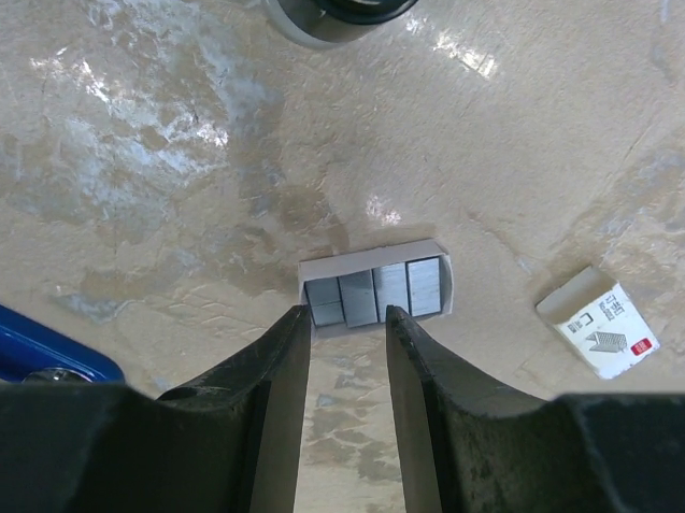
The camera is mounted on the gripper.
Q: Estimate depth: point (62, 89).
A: Close to 13 cm.
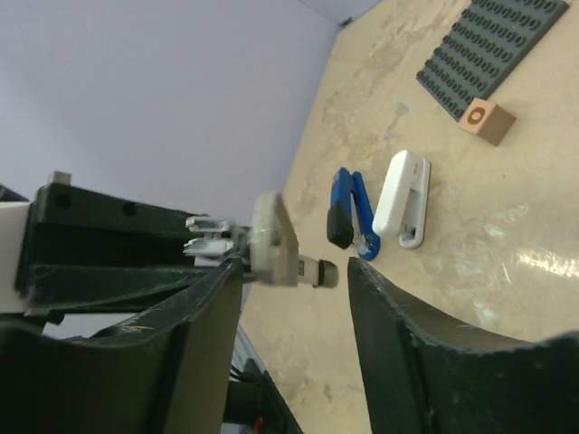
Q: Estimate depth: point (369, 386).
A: Close to 11 cm.
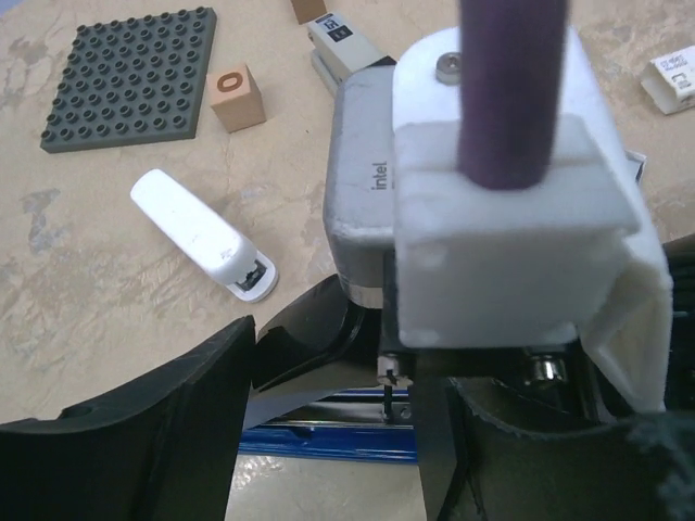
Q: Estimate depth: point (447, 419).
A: Close to 9 cm.
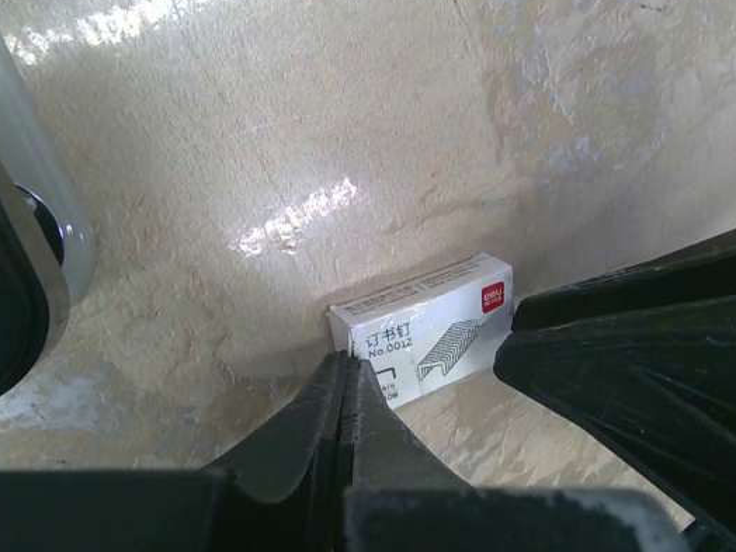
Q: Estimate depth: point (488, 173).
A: Close to 17 cm.
